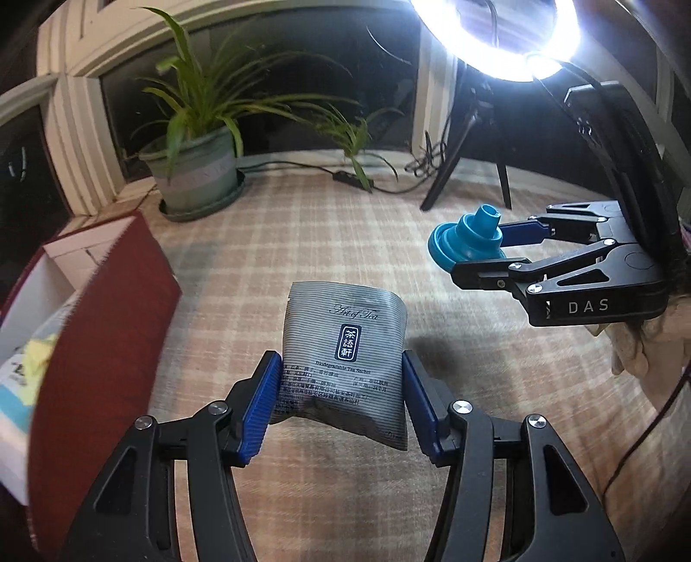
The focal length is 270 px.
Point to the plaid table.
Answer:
(345, 241)

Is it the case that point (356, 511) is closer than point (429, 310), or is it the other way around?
point (356, 511)

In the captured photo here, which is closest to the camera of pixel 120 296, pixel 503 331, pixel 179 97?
pixel 120 296

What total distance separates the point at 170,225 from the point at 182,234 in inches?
1.89

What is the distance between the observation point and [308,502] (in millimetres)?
123

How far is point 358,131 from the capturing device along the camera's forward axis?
0.342m

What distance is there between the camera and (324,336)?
12.0 centimetres

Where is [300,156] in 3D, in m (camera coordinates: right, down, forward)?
(-0.073, -0.236, 0.436)

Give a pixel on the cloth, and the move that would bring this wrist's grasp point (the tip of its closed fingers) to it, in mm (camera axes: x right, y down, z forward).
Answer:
(302, 241), offset (-43, -86, 163)

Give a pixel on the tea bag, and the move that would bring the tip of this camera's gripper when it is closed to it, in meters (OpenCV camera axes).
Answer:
(345, 349), offset (0.003, -0.007, -0.015)

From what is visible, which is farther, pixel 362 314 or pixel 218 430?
pixel 362 314

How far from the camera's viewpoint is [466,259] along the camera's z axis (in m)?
0.164

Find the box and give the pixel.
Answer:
(99,329)

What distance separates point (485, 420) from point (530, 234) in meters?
0.162

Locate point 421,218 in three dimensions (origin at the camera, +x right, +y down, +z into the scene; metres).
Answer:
(0.106, -0.091, 0.330)

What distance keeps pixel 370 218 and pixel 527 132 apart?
44.1 centimetres

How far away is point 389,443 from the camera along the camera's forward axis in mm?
100

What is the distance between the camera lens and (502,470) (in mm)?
127

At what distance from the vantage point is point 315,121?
1.115ft

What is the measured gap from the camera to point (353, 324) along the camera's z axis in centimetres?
12.3

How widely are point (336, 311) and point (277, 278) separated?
140 mm
